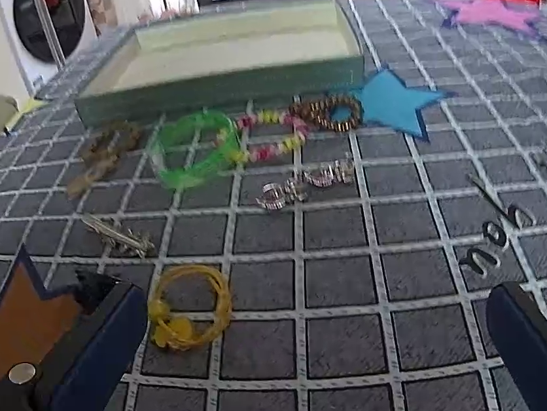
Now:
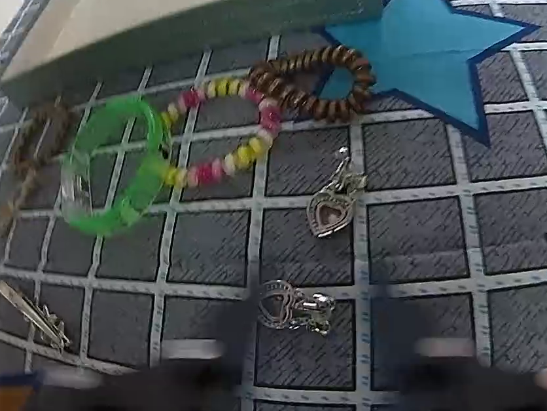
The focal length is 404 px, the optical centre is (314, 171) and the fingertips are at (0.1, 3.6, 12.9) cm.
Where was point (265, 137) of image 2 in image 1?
[302, 137]
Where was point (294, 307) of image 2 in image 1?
[325, 210]
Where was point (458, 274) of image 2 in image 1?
[419, 192]
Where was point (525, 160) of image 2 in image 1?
[450, 148]
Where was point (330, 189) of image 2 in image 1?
[342, 160]
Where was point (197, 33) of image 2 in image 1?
[247, 85]
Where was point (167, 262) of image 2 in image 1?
[237, 197]
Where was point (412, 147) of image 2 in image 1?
[386, 144]
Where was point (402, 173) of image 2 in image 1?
[381, 154]
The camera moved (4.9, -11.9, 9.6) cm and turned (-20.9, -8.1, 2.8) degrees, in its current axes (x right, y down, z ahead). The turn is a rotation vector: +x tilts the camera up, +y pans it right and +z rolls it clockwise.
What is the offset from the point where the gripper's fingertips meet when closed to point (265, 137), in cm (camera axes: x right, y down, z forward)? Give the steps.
Same point in image 1: (302, 137)
Lens distortion: small
With the camera's turn undone = (302, 137) rotated by (20.9, 8.1, -2.8) degrees = (356, -25)
Disparity in y = -25 - 137 = -162 px
Pixels from centre = -25 - 171 = -196 px
Depth = (focal length * move down - pixels from centre * move ahead) / disparity = (404 * (-11.9) - (-196) * 9.6) / (-162) = (-4807.6 - (-1881.6)) / (-162) = -2926 / (-162) = 18.1 cm
Right of the camera = (x - centre x) * depth / focal length = (265 - 314) * 18.1 / 404 = -2.2 cm
Down from the camera = (y - centre y) * depth / focal length = (137 - 171) * 18.1 / 404 = -1.5 cm
From the fingertips = (right, down, depth) - fingertips = (-2.2, -1.5, 18.1) - (0.1, 3.6, 12.9) = (-2.3, -5.1, 5.2) cm
Between the fingers? no
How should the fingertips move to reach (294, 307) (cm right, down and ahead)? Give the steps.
Same point in image 1: (325, 210)
Lens distortion: small
With the camera's turn undone = (325, 210) rotated by (20.9, 8.1, -2.8) degrees = (383, 57)
Disparity in y = 57 - 307 = -250 px
Pixels from centre = 57 - 171 = -114 px
Depth = (focal length * move down - pixels from centre * move ahead) / disparity = (404 * (-11.9) - (-114) * 9.6) / (-250) = (-4807.6 - (-1094.4)) / (-250) = -3713.2 / (-250) = 14.9 cm
Right of the camera ~ -0.8 cm
Down from the camera ~ 5.2 cm
From the fingertips = (right, down, depth) - fingertips = (-0.8, 5.2, 14.9) - (0.1, 3.6, 12.9) = (-0.9, 1.6, 2.0) cm
Between the fingers? no
